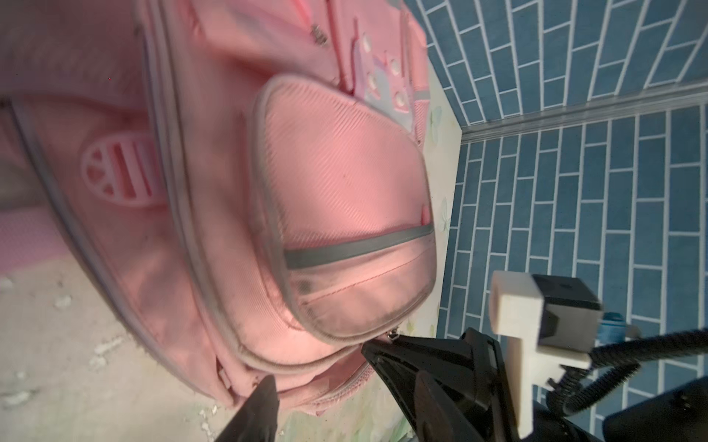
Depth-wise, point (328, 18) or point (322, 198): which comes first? point (322, 198)
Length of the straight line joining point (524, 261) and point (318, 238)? roughly 65.7 centimetres
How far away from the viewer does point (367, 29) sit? roughly 23.3 centimetres
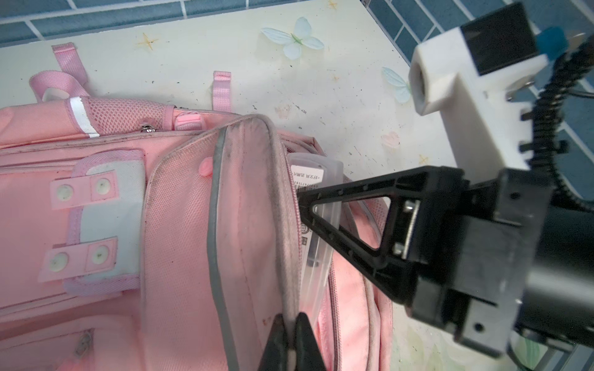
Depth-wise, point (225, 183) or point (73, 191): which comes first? point (225, 183)
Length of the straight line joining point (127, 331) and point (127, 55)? roughly 34.9 centimetres
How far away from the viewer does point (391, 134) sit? roughly 37.7 centimetres
